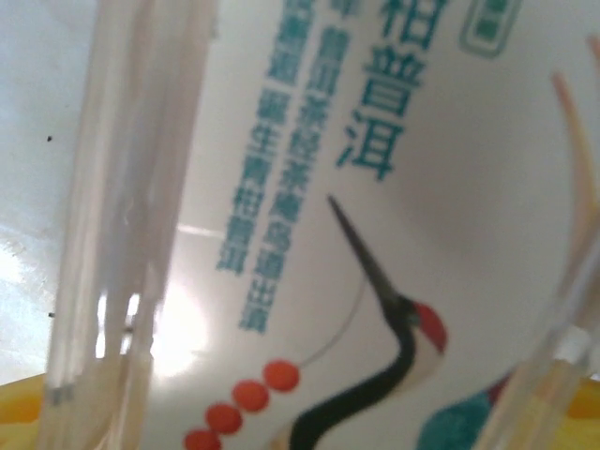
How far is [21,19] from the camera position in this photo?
7.3 cm

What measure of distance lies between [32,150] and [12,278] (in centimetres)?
3.1

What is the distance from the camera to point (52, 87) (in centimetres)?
7.6

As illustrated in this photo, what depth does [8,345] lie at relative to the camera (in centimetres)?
9.0

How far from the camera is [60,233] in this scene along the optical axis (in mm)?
85

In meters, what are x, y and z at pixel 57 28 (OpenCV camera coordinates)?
(-0.049, -0.040, 0.074)

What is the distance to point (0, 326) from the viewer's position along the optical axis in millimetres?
88

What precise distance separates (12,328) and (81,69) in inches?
2.50

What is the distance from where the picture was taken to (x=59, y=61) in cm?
7.5

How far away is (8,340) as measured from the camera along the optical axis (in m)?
0.089

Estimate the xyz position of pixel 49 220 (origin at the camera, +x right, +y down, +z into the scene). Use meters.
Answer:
(-0.057, -0.002, 0.083)

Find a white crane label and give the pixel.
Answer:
(375,234)

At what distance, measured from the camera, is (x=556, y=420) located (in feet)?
0.196
